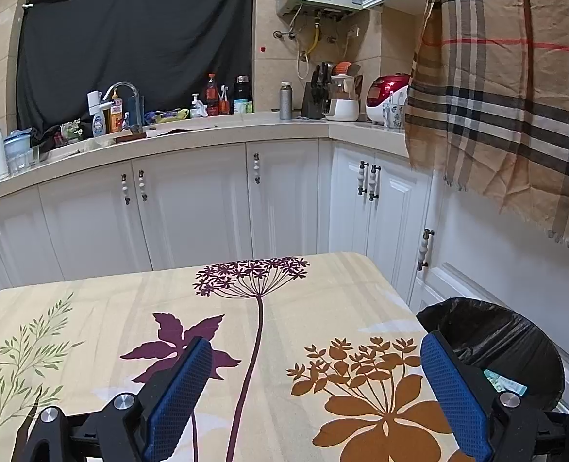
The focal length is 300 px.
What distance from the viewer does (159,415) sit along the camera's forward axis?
66 millimetres

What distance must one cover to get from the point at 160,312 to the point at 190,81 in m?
1.49

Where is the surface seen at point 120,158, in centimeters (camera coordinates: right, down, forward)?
(-59.9, -27.2, 94.7)

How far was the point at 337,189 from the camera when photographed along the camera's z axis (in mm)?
1194

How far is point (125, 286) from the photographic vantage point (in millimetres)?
410

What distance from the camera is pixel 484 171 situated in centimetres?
44.8

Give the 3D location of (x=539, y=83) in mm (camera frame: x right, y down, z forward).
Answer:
(387, -252, 296)

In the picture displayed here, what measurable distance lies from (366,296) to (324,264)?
0.327ft

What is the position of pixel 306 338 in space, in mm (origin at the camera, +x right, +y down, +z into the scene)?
(22, 114, 304)

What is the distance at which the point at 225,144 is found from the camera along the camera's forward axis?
106.7cm

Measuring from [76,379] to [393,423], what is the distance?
1.062 ft

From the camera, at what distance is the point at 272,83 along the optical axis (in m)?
1.53

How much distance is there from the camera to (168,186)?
1.06 m

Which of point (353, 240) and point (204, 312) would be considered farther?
point (353, 240)

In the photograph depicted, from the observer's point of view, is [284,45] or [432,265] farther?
[284,45]

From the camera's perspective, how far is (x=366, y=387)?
23.6cm

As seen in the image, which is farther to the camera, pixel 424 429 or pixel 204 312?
pixel 204 312

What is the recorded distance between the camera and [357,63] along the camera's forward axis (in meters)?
1.43

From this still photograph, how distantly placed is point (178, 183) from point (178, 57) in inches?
34.49

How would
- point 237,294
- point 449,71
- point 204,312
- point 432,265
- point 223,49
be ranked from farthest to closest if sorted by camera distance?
1. point 223,49
2. point 432,265
3. point 449,71
4. point 237,294
5. point 204,312

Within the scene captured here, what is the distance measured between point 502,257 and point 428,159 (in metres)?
0.27

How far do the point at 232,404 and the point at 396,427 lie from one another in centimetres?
14.3

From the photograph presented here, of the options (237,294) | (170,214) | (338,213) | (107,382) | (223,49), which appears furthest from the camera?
(223,49)
